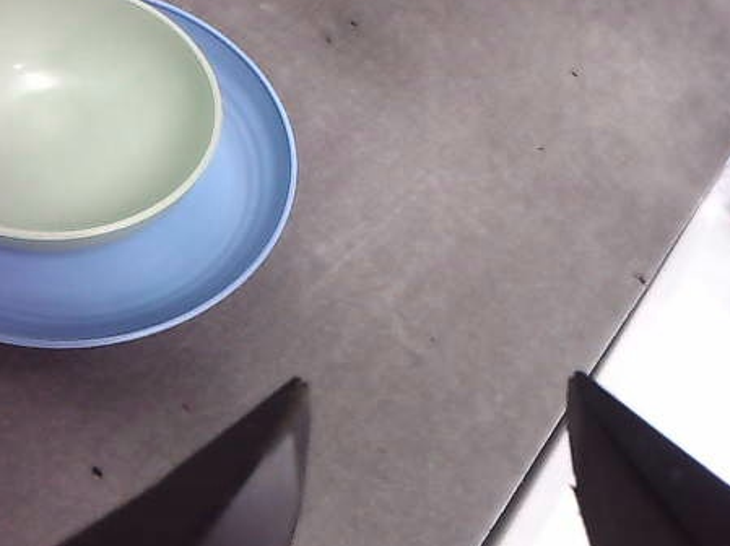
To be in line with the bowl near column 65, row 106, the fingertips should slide 17.0 cm left.
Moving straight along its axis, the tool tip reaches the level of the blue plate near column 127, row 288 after 17.5 cm.
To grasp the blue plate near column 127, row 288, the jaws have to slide left.
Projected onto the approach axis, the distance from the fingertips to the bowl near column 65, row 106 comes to 22.6 cm.
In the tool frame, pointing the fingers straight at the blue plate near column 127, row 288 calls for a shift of 13.2 cm left and 6.4 cm down.
